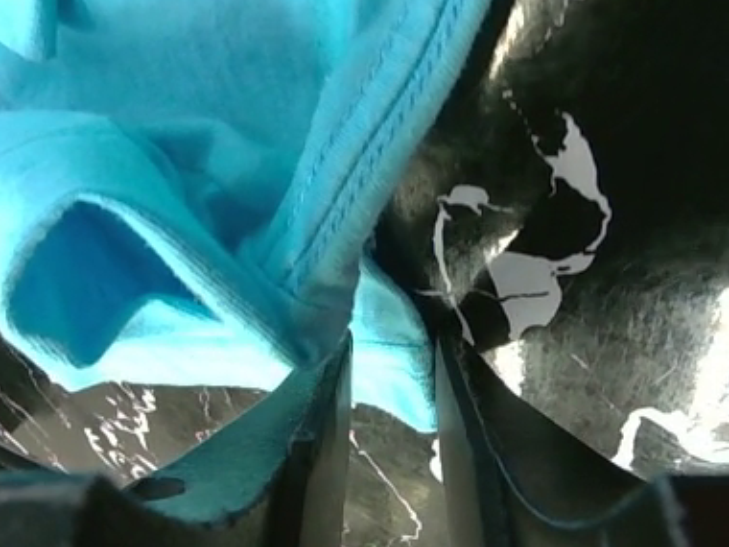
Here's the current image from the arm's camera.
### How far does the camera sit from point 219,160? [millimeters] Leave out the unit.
127

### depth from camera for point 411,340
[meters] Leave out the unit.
0.145

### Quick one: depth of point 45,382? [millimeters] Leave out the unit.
313

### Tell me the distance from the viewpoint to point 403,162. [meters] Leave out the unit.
0.104

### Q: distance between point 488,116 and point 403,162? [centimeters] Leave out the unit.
1.4

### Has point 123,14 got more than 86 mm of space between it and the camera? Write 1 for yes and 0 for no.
1

